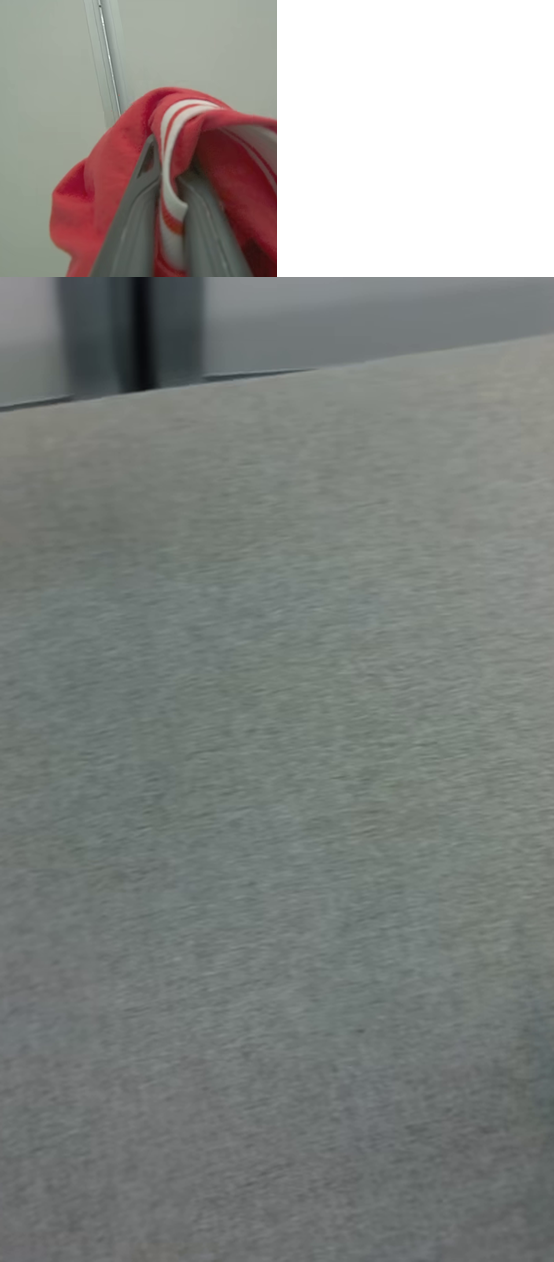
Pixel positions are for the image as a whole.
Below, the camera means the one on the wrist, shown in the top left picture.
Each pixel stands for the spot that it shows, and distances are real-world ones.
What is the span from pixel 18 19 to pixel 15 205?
1.066ft

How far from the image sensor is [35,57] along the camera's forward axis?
45.0 centimetres

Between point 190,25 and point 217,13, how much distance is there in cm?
9.0

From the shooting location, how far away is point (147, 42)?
19.96 inches

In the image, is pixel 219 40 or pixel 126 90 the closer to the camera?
pixel 126 90

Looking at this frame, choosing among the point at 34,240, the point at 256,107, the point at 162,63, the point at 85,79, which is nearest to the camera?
the point at 34,240

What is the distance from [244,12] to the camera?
57.6cm

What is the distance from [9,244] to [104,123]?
0.825 feet

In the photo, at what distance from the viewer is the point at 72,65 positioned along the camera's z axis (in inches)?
18.41

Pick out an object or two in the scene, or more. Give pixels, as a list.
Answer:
- red garment [252,190]

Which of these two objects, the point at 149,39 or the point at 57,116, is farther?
the point at 149,39

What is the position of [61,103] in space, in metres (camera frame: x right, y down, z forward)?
(-0.140, -0.064, 0.459)

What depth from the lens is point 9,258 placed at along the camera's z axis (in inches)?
16.55

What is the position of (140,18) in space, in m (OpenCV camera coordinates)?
(0.003, -0.259, 0.505)

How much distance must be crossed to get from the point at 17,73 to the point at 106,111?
0.165 metres

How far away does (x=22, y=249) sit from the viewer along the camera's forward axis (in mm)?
426

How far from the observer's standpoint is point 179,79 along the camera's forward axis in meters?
0.522

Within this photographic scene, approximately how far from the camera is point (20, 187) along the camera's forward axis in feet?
1.417
